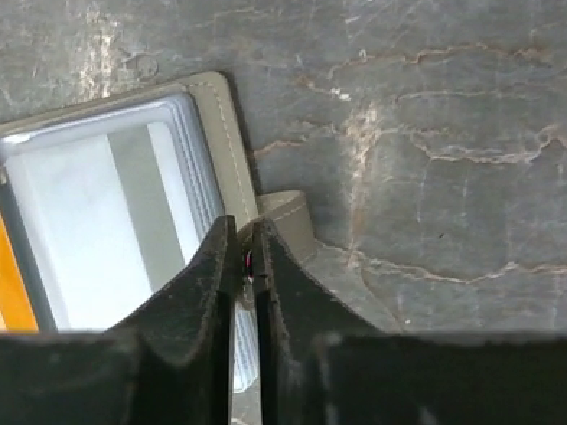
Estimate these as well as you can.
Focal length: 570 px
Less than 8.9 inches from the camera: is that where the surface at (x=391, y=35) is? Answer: Yes.
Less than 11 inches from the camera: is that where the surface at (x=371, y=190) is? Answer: Yes.
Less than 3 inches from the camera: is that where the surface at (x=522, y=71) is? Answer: No.
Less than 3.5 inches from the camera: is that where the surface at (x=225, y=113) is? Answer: No.
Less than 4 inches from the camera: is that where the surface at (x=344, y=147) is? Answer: No.
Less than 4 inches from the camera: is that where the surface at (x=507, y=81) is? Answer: No.
